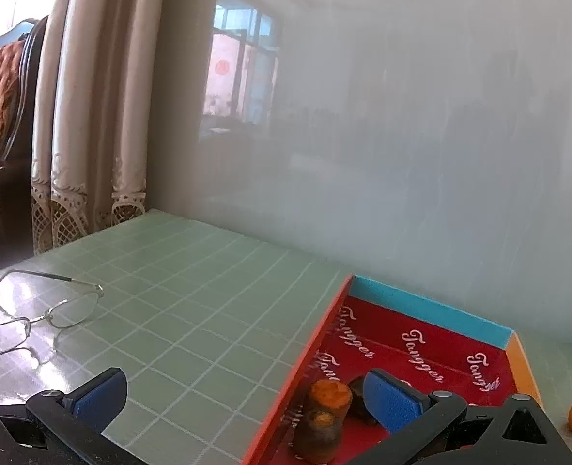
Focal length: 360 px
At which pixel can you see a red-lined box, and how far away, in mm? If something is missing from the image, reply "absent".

(431, 305), 300 millimetres

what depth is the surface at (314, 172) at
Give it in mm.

518

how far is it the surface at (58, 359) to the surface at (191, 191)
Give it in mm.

420

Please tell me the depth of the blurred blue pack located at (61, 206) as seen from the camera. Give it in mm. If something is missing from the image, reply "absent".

absent

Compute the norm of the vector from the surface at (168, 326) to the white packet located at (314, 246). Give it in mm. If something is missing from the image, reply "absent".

absent

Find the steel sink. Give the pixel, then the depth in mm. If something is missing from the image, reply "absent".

absent

